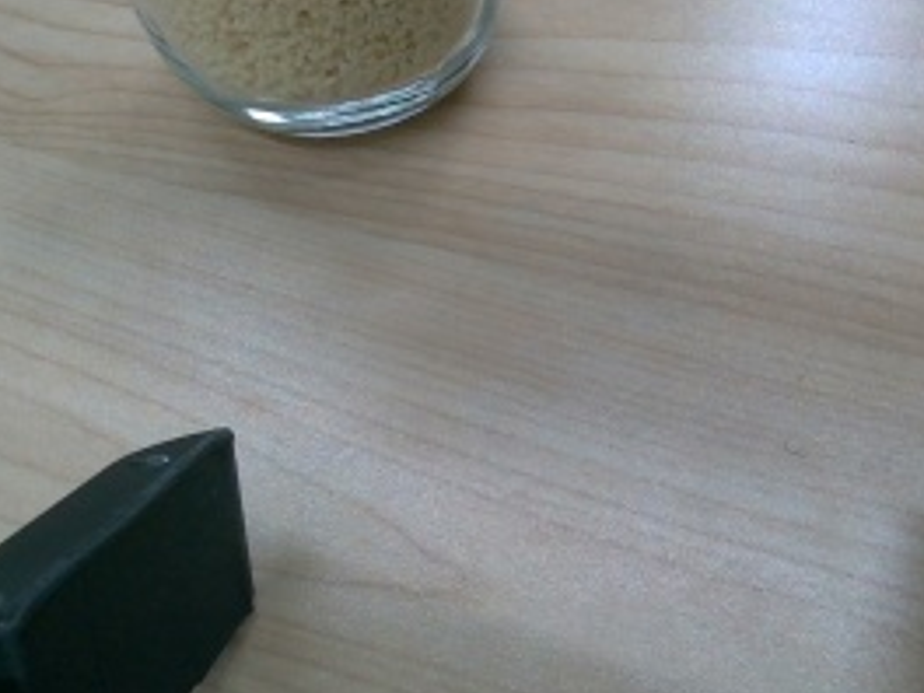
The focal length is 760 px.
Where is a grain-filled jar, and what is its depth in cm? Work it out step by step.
Position in the image: (323, 61)
Edges: (169, 61), (477, 61)
Span in the image = 477 - 169 = 308 px
Real span ~ 4.7 cm
Distance = focal length * real span / span in the image = 760 * 4.7 / 308 = 11.6 cm
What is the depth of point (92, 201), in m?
0.13
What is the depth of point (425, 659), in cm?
9.2
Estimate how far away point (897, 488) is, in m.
0.10
